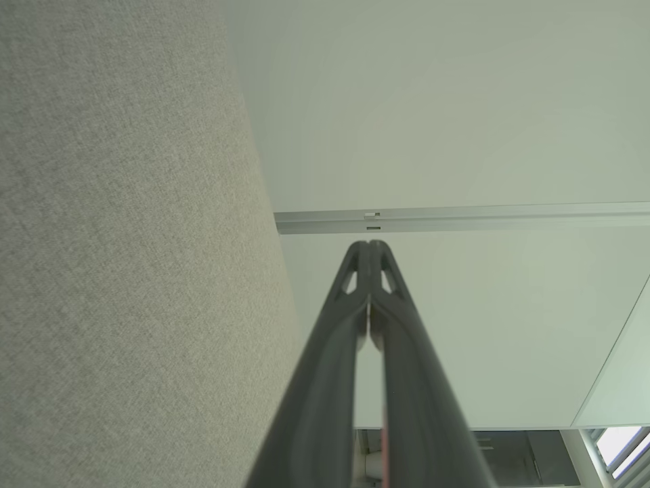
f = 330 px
The camera is separated from pixel (318, 189) by 0.767 meters.
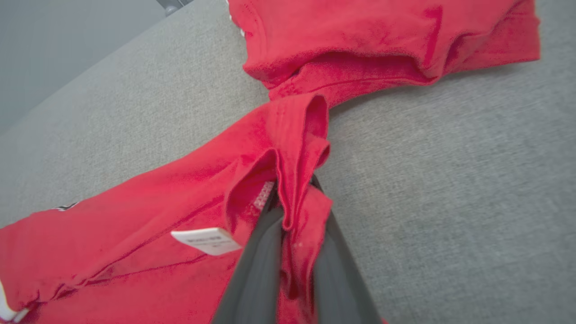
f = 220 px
The camera is separated from pixel (58, 110) by 0.288 meters.
